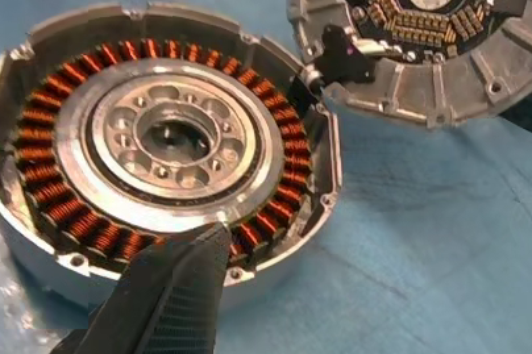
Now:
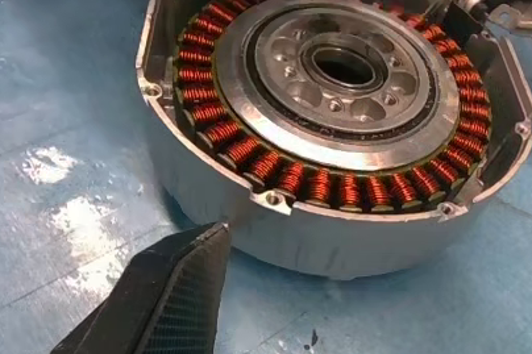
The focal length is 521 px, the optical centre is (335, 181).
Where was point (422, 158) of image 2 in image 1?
[234, 222]
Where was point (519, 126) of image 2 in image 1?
[325, 198]
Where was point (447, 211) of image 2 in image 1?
[235, 275]
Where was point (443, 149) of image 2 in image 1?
[255, 214]
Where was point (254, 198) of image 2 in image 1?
[60, 260]
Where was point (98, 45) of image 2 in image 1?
out of view
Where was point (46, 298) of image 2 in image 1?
out of view
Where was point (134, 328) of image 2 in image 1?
on the gripper
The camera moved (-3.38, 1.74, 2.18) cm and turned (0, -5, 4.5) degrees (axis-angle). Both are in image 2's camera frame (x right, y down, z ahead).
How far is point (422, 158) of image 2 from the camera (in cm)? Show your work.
In image 1: (234, 222)
Lens distortion: small
With the camera's turn undone = (234, 222) rotated by (0, 5, -4.5) degrees = (284, 227)
Shift in x = 284 - 422 = -138 px
Pixels from centre = 284 - 335 = -51 px
Depth = (focal length · move right - pixels from centre · move ahead) / shift = (521 · (-3.38) - (-51) · 2.18) / (-138) = (-1760.98 - (-111.18)) / (-138) = -1649.8 / (-138) = 12.0 cm
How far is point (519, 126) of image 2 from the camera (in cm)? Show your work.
In image 1: (325, 198)
Lens distortion: small
With the camera's turn undone = (325, 198) rotated by (0, 5, -4.5) degrees = (372, 197)
Shift in x = 372 - 519 = -147 px
Pixels from centre = 372 - 335 = 37 px
Depth = (focal length · move right - pixels from centre · move ahead) / shift = (521 · (-3.38) - 37 · 2.18) / (-147) = (-1760.98 - 80.66) / (-147) = -1841.64 / (-147) = 12.5 cm
